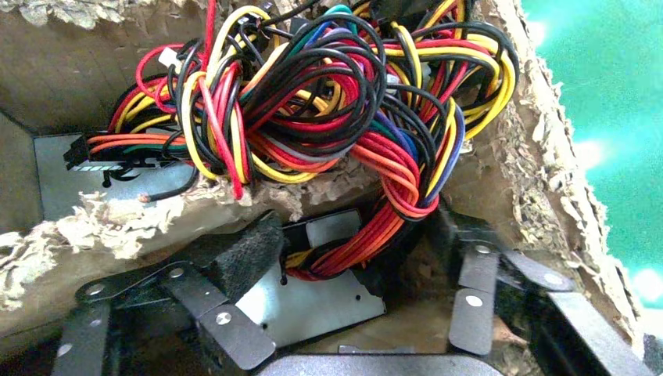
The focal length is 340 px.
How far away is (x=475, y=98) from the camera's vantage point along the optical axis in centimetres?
12.6

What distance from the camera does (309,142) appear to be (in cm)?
10.5

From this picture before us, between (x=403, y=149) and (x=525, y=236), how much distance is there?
0.212ft

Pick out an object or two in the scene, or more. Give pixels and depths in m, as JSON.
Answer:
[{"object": "power supply", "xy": [313, 301], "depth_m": 0.192}]

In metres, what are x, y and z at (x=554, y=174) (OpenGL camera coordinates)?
(0.082, 0.006, -0.125)

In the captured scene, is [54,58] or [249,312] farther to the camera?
[249,312]

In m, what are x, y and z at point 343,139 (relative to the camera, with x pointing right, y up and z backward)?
(0.003, 0.016, -0.104)

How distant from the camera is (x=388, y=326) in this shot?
0.591 ft

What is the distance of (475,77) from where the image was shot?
0.121 m

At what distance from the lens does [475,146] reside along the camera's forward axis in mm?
146

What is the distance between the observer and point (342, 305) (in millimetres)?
195

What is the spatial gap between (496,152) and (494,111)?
24 mm

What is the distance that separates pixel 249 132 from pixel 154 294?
53 mm

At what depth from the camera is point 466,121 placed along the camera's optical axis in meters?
0.127

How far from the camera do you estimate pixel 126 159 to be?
15.2 centimetres

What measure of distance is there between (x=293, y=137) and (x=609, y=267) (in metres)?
0.118

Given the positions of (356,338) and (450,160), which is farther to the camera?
(356,338)
